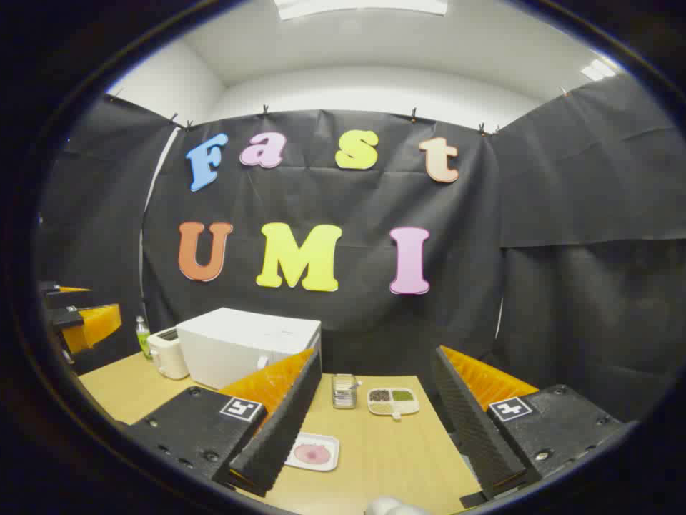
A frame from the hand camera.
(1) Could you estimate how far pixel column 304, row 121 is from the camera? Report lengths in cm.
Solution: 101.0 centimetres
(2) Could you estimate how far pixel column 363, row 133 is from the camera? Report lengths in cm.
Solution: 103.7 centimetres
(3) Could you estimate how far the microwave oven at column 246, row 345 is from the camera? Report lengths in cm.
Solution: 53.6 centimetres
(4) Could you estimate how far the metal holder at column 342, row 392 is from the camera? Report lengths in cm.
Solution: 59.1 centimetres
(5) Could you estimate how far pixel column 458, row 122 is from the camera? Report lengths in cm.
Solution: 102.1 centimetres
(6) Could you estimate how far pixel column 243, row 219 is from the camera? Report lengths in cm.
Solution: 97.8 centimetres
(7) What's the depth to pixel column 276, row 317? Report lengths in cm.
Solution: 84.4 centimetres
